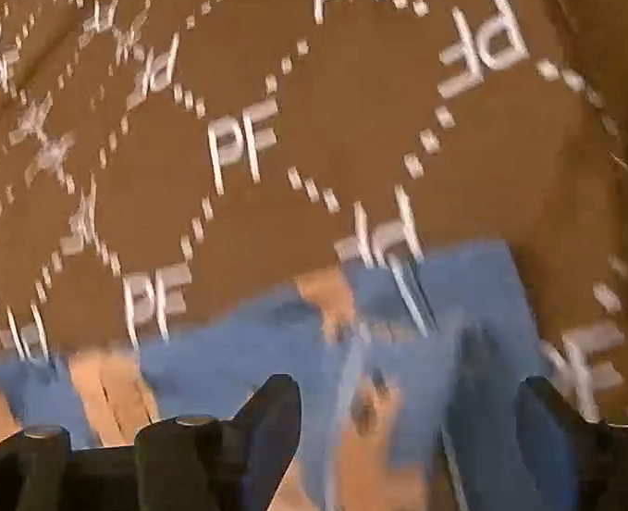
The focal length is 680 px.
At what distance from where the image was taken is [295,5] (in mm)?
241

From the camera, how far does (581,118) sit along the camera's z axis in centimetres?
17.0

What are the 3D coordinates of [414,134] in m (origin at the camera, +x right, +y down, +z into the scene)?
(0.029, -0.035, 0.199)

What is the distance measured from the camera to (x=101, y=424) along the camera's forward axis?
0.849ft

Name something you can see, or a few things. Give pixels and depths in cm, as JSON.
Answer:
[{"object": "blue cloth", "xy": [401, 329], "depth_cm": 18.9}]

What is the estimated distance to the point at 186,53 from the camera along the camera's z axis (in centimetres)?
27.3

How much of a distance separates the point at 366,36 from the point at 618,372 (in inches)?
5.14

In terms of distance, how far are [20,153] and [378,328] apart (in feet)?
0.865

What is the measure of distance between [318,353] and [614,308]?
0.087 metres

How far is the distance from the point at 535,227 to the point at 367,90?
0.072 m

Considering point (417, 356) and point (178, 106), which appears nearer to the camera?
point (417, 356)

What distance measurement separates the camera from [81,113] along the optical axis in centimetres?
32.8

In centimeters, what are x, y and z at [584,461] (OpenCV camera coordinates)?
(3.6, 2.8, 8.5)

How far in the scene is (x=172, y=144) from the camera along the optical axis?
26.4 cm

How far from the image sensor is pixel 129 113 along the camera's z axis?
0.940 feet

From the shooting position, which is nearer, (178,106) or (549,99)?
(549,99)

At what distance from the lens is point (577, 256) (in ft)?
0.549

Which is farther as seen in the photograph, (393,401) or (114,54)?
(114,54)
